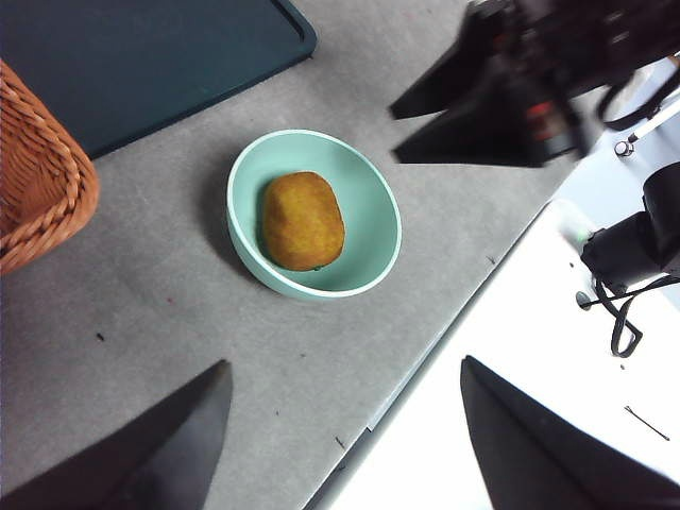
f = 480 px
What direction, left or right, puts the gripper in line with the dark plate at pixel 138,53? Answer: left
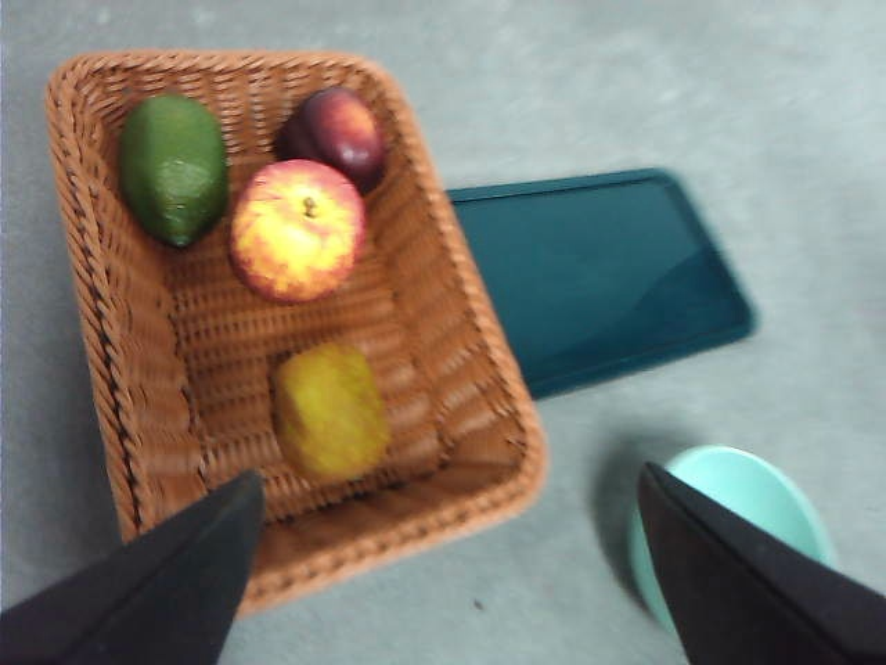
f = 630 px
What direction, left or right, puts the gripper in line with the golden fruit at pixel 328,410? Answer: left
